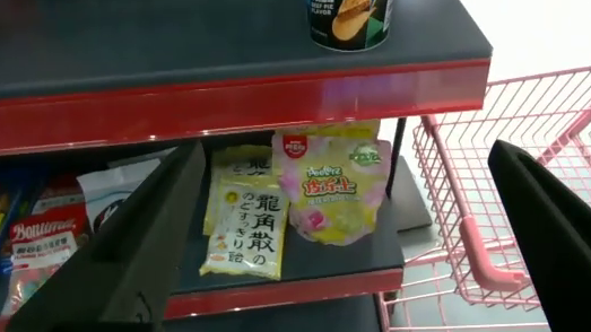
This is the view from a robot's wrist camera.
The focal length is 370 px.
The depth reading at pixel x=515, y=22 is 204.8 cm.
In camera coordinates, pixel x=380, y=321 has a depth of 93.6 cm.
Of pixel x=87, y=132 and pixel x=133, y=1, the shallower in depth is pixel x=87, y=132.
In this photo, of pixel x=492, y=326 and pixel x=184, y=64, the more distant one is pixel x=492, y=326.
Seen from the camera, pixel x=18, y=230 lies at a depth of 65.1 cm.
